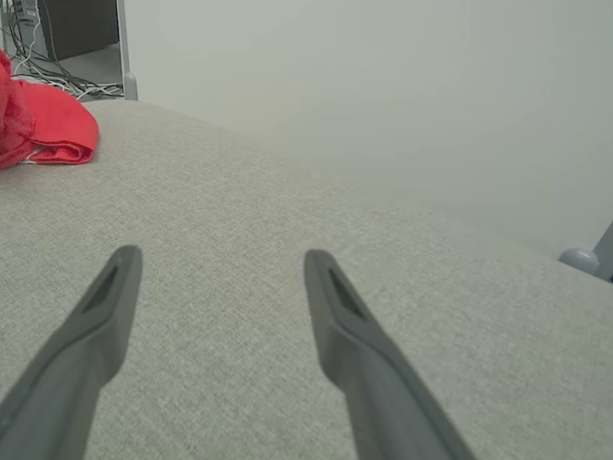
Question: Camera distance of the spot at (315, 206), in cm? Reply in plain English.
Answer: Looking through the camera, the spot at (315, 206) is about 33.4 cm away.

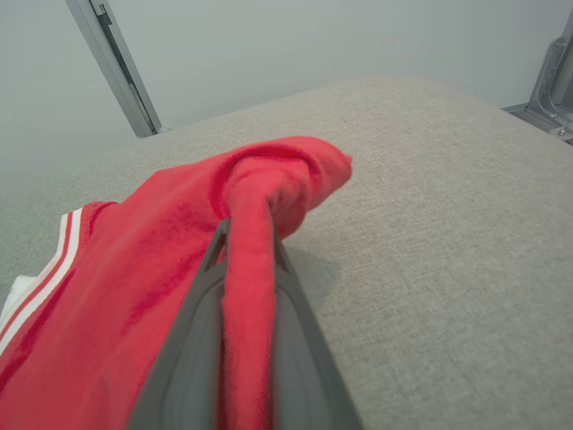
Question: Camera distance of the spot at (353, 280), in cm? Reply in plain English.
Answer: Looking through the camera, the spot at (353, 280) is about 17.4 cm away.

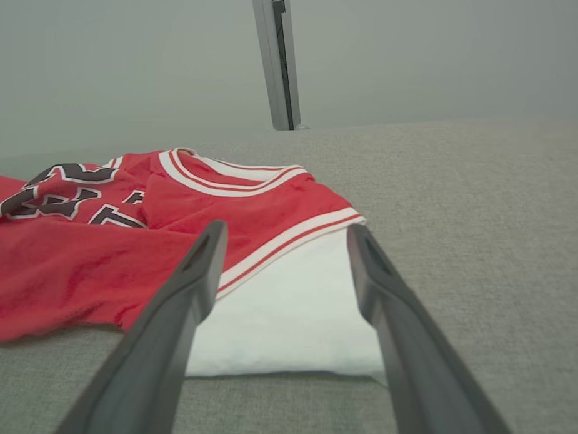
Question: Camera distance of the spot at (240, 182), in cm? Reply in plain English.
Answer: Looking through the camera, the spot at (240, 182) is about 27.5 cm away.

